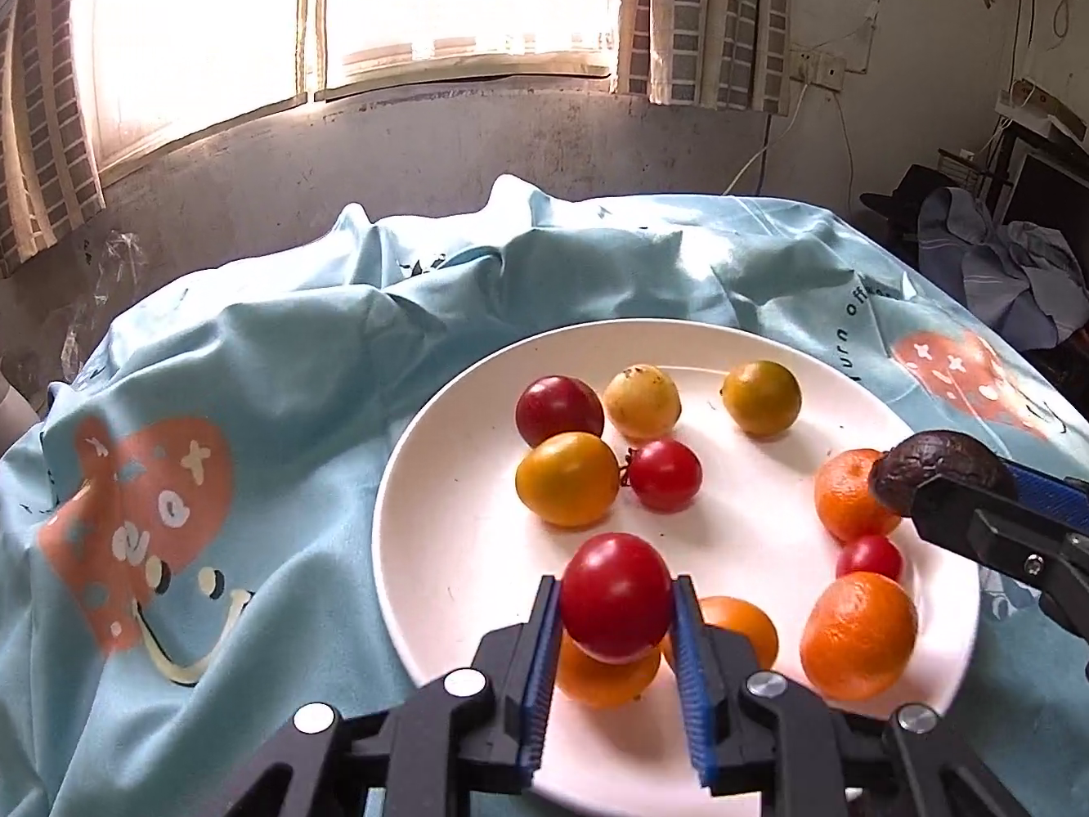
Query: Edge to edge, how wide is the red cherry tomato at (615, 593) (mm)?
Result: roughly 26 mm
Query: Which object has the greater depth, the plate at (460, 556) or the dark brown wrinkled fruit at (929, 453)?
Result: the plate
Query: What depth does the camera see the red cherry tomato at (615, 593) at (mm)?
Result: roughly 110 mm
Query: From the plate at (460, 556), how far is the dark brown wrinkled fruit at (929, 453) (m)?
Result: roughly 0.170 m
